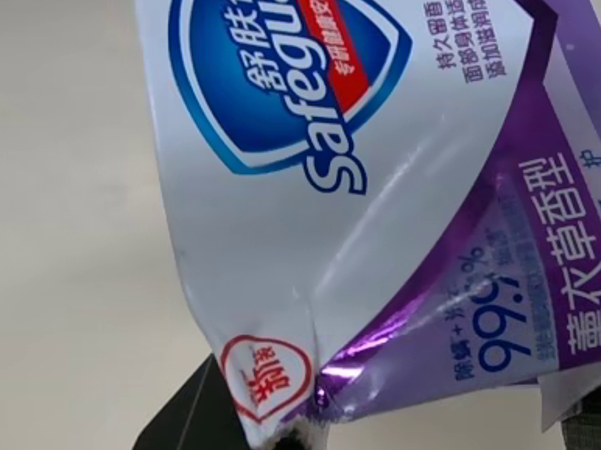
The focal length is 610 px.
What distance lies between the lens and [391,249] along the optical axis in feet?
0.224

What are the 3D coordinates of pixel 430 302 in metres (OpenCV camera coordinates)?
(0.014, 0.009, 0.065)

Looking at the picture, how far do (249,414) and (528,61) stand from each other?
0.055 m

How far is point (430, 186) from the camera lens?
0.071 meters

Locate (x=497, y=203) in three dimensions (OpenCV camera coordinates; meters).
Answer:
(0.023, -0.002, 0.068)

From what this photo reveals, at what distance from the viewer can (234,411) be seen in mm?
71

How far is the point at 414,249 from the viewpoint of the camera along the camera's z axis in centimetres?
6.8

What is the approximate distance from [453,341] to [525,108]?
0.030 m

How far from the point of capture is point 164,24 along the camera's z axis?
0.264ft

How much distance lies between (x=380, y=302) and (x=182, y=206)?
2.5 centimetres

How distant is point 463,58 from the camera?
0.077 meters

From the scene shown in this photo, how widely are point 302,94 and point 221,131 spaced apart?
0.011 meters

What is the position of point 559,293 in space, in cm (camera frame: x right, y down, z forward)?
(2.8, 0.7, 6.3)

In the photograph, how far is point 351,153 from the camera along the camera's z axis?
73 millimetres

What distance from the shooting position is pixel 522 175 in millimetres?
69

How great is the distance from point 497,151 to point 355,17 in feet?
0.089

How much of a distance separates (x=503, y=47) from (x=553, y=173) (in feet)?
0.065

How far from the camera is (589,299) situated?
0.206 feet
